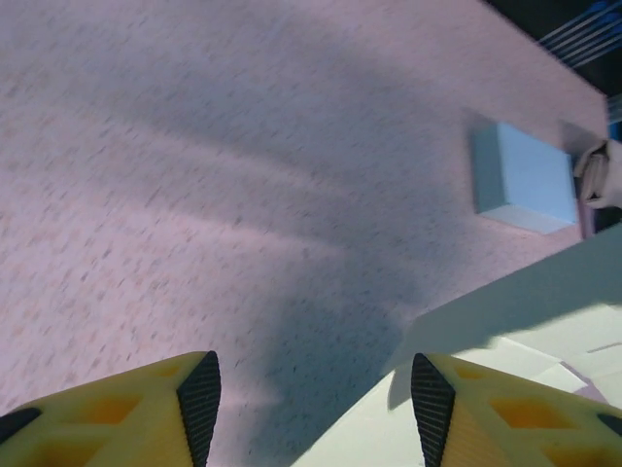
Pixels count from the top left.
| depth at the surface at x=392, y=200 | 38.6 cm |
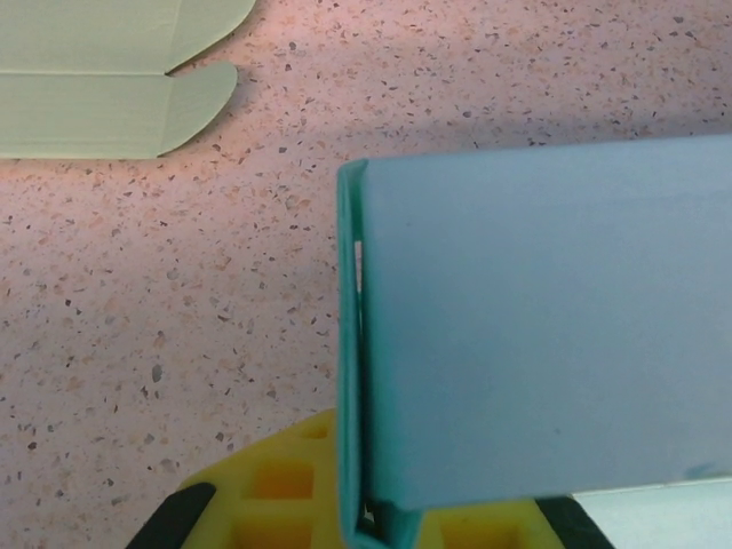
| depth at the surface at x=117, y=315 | 14.9 cm |
